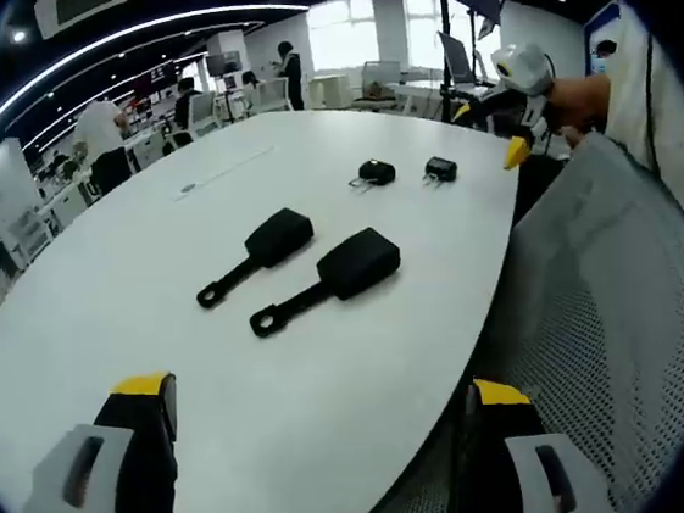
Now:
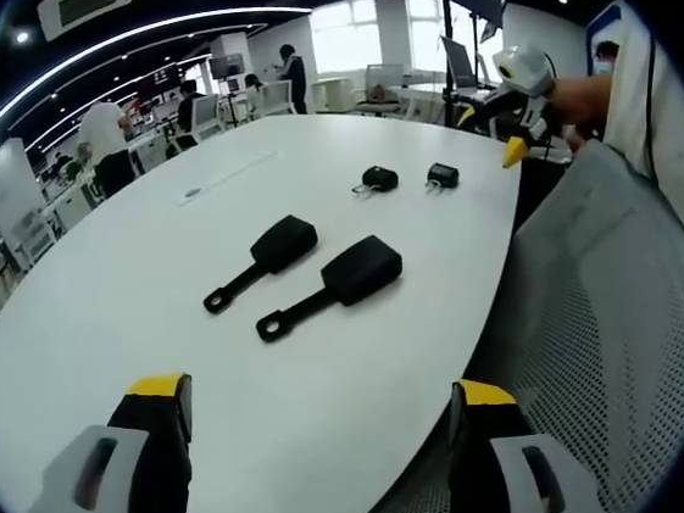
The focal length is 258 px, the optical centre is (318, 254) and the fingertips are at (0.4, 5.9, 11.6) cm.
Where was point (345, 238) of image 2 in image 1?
[341, 231]
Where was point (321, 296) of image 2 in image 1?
[316, 290]
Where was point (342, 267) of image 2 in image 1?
[338, 260]
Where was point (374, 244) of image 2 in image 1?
[372, 237]
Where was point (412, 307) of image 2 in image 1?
[411, 301]
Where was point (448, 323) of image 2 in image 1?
[445, 318]
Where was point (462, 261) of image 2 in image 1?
[460, 255]
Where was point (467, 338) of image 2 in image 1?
[467, 334]
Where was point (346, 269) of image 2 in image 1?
[342, 262]
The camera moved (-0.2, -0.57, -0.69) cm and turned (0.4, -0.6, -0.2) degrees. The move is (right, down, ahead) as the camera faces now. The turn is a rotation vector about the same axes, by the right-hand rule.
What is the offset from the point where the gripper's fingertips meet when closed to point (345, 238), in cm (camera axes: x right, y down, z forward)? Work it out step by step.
Same point in image 1: (341, 231)
Lens distortion: small
Corrected for the turn = (341, 231) rotated by (-0.4, 0.6, 0.2) degrees = (344, 233)
Shift in y = 233 − 238 = -5 px, too small to triangulate
Depth ≈ 32.9 cm
Right of the camera = (x − centre x) × depth / focal length = (345 − 318) × 32.9 / 258 = 3.4 cm
Down from the camera = (y − centre y) × depth / focal length = (238 − 254) × 32.9 / 258 = -2.0 cm
Offset = (right, down, depth) − fingertips = (3.4, -2.0, 32.9) − (0.4, 5.9, 11.6) = (3.0, -7.9, 21.3) cm
If I closed now, would that point be between the fingertips? no
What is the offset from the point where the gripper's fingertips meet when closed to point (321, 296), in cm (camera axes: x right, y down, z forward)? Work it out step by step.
Same point in image 1: (316, 290)
Lens distortion: small
Corrected for the turn = (316, 290) rotated by (-0.4, 0.6, 0.2) degrees = (319, 292)
Shift in y = 292 − 296 = -4 px, too small to triangulate
Depth ≈ 25.3 cm
Right of the camera = (x − centre x) × depth / focal length = (321 − 318) × 25.3 / 258 = 0.3 cm
Down from the camera = (y − centre y) × depth / focal length = (296 − 254) × 25.3 / 258 = 4.1 cm
Offset = (right, down, depth) − fingertips = (0.3, 4.1, 25.3) − (0.4, 5.9, 11.6) = (-0.1, -1.8, 13.7) cm
If I closed now, would that point be between the fingertips? no
